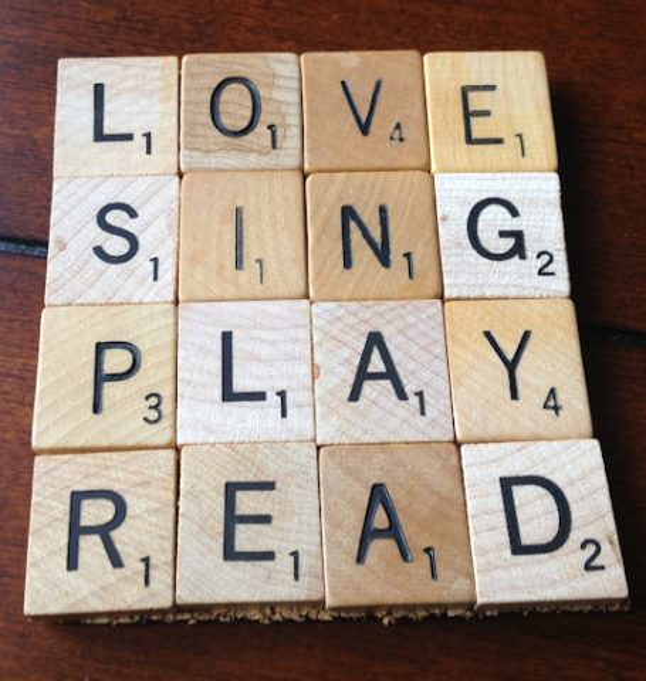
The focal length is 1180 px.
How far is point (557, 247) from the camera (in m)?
0.162
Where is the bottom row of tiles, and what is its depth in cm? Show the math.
Location: (323, 529)
Endpoints: (33, 534), (612, 525)
Apparent size = sqrt((612 - 33)**2 + (534 - 525)**2) = 579 px
True size ~ 7.2 cm
Distance = focal length * true size / apparent size = 1180 * 7.2 / 579 = 14.7 cm
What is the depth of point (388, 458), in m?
0.150
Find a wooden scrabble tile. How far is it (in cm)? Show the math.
Location: (101, 534)
Endpoints: (67, 616), (135, 451)
Apparent size = sqrt((135 - 67)**2 + (616 - 451)**2) = 178 px
True size ~ 2.2 cm
Distance = focal length * true size / apparent size = 1180 * 2.2 / 178 = 14.6 cm
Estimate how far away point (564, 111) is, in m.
0.174
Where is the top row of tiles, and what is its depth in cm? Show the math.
Location: (305, 132)
Endpoints: (58, 115), (548, 111)
Apparent size = sqrt((548 - 58)**2 + (115 - 111)**2) = 490 px
True size ~ 7.0 cm
Distance = focal length * true size / apparent size = 1180 * 7.0 / 490 = 16.9 cm
